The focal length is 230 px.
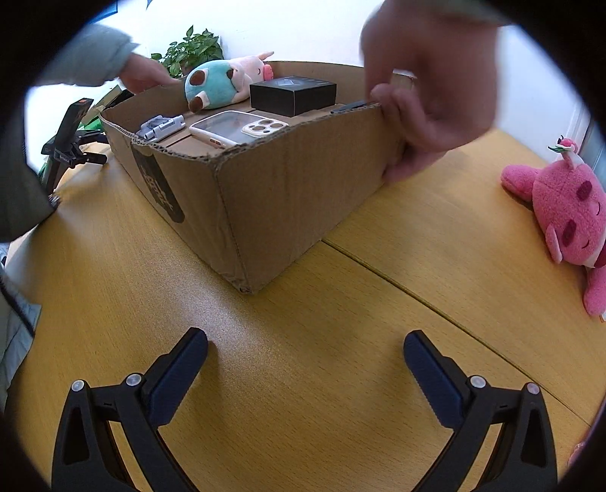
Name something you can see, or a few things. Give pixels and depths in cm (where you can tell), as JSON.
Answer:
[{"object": "black tripod", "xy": [70, 148]}, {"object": "black carton", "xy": [292, 97]}, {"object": "teal-and-white plush cow", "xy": [220, 81]}, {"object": "small grey metal stand", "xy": [161, 127], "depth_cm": 23.6}, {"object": "pink plush bear", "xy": [568, 216]}, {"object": "potted plant", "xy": [193, 49]}]

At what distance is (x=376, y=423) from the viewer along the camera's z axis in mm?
88

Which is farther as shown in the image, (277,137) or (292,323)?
(292,323)

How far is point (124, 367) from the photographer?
0.098m

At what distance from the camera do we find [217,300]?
0.126m

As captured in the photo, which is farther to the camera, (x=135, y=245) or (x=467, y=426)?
(x=135, y=245)

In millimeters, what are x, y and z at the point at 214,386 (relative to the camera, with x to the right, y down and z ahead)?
(-46, 63, 98)

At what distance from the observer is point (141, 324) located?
0.378 ft

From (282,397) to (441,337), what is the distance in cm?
9.1

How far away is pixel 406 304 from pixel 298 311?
0.202 ft

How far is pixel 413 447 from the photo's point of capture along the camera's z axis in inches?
3.04

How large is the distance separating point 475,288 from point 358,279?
0.084m

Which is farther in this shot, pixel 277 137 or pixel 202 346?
pixel 202 346

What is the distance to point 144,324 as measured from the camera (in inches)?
4.53

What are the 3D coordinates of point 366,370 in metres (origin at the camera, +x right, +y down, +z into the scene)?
(0.030, 0.055, 0.104)

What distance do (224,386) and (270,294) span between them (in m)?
0.057

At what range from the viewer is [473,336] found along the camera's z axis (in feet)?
0.354

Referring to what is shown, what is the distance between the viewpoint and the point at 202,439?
81 millimetres
